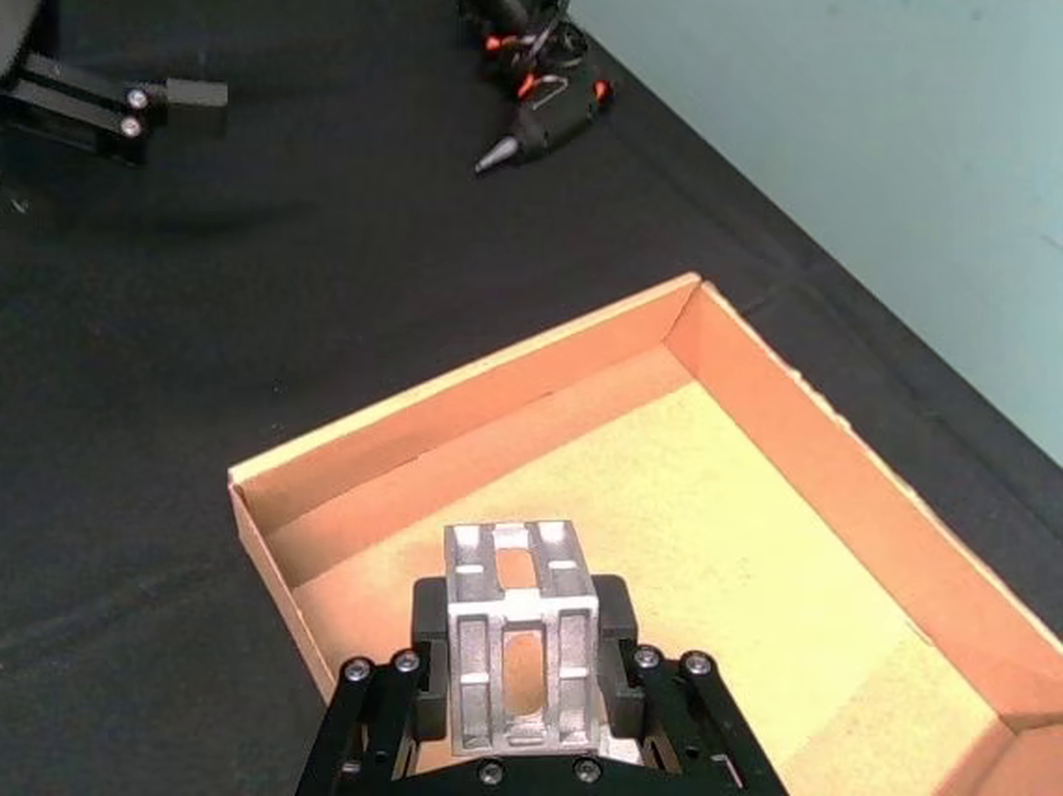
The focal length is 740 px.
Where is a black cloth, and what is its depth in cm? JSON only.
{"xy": [153, 325], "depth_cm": 28.2}
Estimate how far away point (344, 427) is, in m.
0.23
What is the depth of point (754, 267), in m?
0.37
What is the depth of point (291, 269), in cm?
31.4
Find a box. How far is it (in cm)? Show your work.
Pixel: (886, 670)
Endpoints: (296, 441), (1008, 591)
Apparent size = √((1008 - 296)² + (591 - 441)²) = 728 px
True size ≈ 23.8 cm
Depth = focal length × true size / apparent size = 740 × 23.8 / 728 = 24.2 cm
